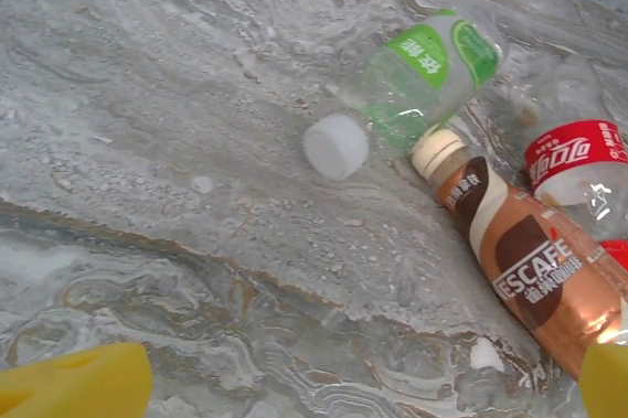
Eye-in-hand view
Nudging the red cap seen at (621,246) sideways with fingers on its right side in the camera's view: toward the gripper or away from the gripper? toward the gripper
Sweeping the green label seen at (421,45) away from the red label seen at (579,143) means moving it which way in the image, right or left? left
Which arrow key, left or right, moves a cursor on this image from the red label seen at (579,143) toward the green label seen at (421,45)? left
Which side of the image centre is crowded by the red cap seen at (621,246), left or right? right
